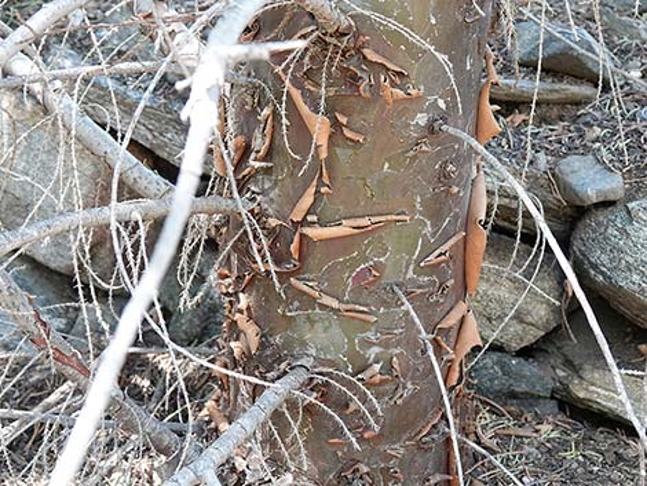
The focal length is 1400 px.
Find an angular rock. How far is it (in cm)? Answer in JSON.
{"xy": [511, 291], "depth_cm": 202.7}
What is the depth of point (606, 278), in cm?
191.5
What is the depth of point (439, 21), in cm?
143.6
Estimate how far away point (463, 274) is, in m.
1.589
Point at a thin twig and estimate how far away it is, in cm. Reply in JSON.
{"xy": [438, 380], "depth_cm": 152.1}
